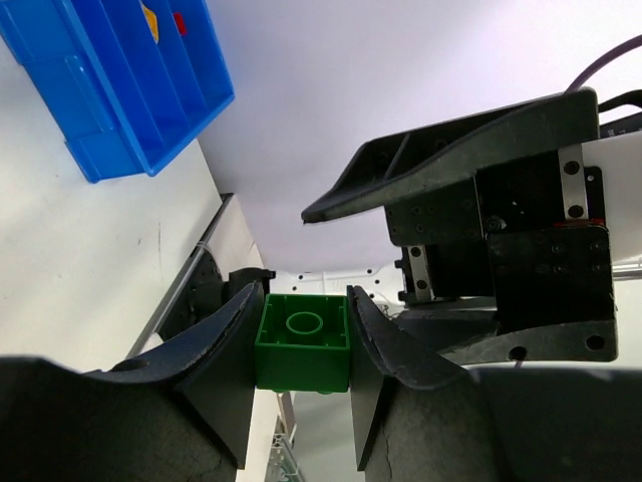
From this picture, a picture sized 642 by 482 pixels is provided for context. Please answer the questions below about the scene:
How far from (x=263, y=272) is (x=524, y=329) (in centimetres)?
45.2

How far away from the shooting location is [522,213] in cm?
19.0

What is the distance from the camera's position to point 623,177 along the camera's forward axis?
6.80 inches

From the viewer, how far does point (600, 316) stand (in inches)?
6.78

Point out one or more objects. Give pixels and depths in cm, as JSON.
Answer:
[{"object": "small green plastic brick", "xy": [301, 346], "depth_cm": 12.1}]

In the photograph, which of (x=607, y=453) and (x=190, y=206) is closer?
(x=607, y=453)

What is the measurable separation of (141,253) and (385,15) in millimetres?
531

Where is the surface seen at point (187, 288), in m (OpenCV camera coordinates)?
(-0.209, 0.071, 0.617)

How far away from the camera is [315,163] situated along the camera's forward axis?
0.80 metres

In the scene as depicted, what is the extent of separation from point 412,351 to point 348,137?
716 mm

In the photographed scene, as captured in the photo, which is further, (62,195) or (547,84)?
(547,84)

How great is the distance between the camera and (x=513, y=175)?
0.19 m

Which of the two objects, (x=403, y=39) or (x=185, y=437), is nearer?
(x=185, y=437)

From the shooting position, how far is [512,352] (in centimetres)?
18.0

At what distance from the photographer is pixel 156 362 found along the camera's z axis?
0.244ft

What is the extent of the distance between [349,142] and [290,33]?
218 millimetres

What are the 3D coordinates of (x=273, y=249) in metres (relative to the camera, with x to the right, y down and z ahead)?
(-0.110, 0.014, 0.938)

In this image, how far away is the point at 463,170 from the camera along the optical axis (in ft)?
0.51
